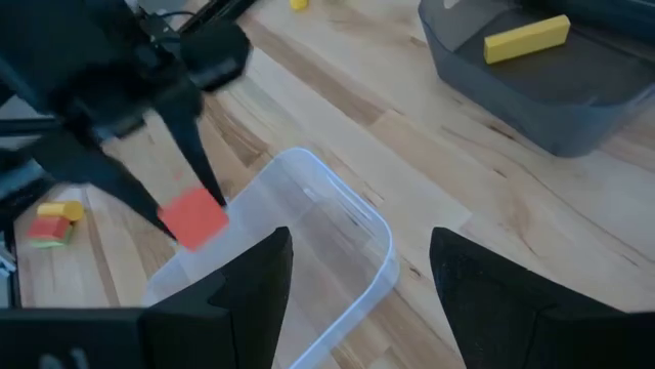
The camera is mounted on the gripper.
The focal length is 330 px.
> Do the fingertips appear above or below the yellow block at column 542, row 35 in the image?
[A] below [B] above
A
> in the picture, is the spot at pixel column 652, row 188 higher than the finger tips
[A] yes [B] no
A
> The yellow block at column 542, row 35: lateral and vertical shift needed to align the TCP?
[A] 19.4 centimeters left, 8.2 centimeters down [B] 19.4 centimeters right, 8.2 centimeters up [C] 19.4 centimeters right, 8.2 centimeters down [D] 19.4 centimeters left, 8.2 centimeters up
B
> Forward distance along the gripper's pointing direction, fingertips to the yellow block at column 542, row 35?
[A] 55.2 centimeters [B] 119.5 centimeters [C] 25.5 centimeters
C
